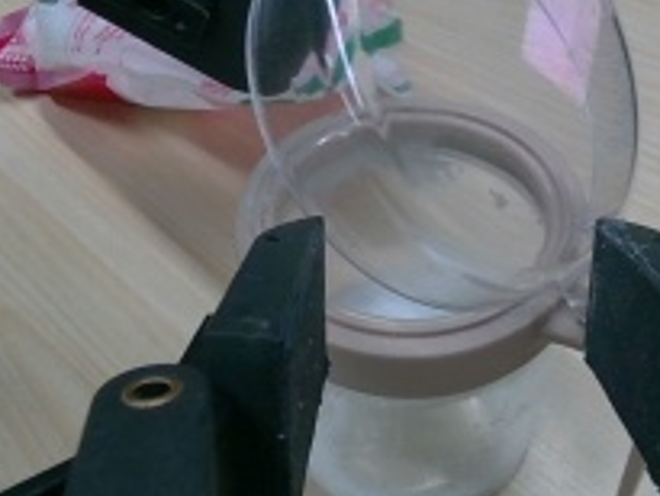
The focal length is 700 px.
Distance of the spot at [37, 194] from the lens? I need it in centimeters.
30.8 cm
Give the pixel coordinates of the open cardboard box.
open cardboard box not found
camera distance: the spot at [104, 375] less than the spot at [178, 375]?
no
